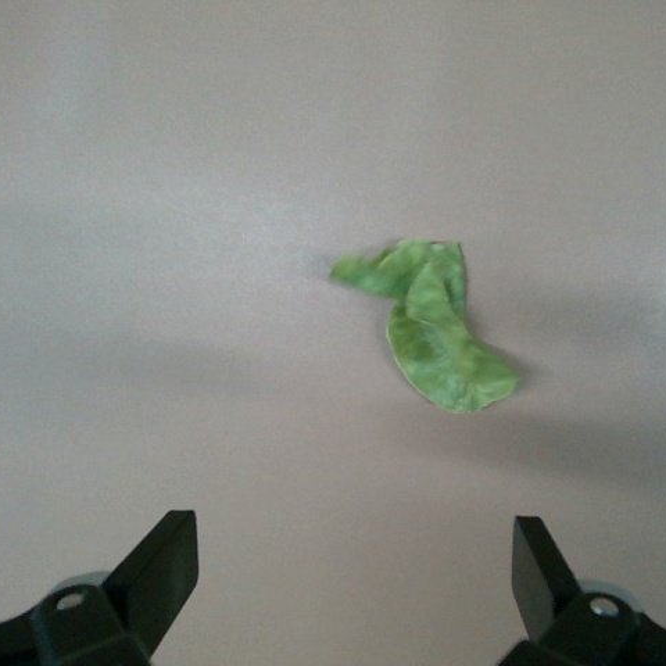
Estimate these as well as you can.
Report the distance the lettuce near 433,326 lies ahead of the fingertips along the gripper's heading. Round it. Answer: About 18cm, forward only.
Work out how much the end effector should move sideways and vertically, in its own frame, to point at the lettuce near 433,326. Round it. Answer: You'd move 4cm right and 5cm up.
